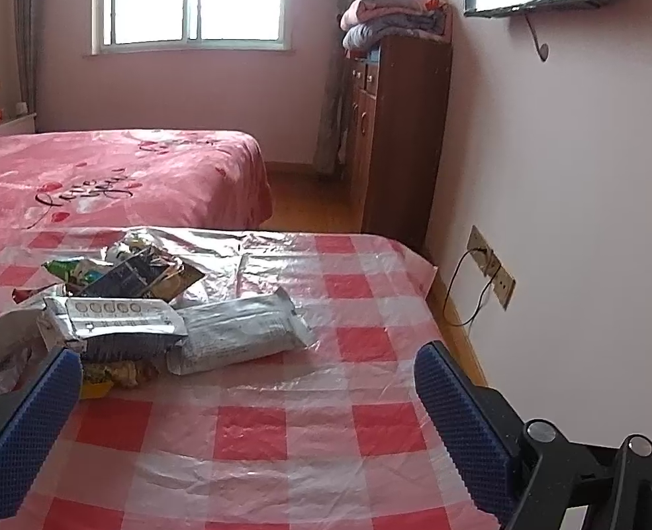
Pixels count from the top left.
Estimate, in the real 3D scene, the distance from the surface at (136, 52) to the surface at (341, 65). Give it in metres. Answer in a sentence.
The surface at (341, 65) lies at a distance from the surface at (136, 52) of about 1.42 m.
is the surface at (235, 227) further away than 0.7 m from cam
yes
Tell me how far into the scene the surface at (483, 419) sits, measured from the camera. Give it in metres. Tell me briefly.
The surface at (483, 419) is at a depth of 0.08 m.
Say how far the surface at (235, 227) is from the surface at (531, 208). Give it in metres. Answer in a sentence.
From the surface at (235, 227) to the surface at (531, 208) it is 0.95 m.
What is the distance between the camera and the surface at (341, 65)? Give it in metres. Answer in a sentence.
The camera sees the surface at (341, 65) at a depth of 2.39 m.
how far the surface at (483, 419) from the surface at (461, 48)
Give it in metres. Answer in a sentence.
The surface at (483, 419) and the surface at (461, 48) sit about 1.62 m from each other.
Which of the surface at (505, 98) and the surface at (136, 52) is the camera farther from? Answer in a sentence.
As for the surface at (505, 98) and the surface at (136, 52), the farther away is the surface at (136, 52).
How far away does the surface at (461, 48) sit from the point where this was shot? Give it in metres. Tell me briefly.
The surface at (461, 48) sits 1.37 m from the camera.
